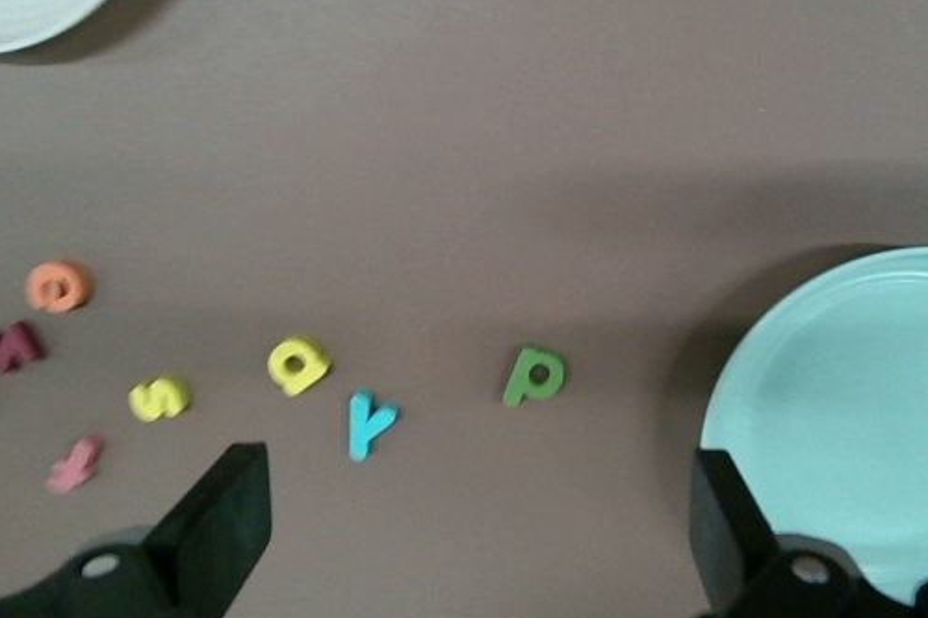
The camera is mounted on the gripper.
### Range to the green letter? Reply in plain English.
In this image, the depth of the green letter is roughly 35.9 cm.

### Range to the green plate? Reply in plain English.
In this image, the depth of the green plate is roughly 35.3 cm.

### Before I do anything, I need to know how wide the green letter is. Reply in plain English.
The real width of the green letter is roughly 2.6 cm.

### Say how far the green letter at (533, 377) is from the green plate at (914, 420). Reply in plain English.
Measured point to point, the green letter and the green plate are 19.0 cm apart.

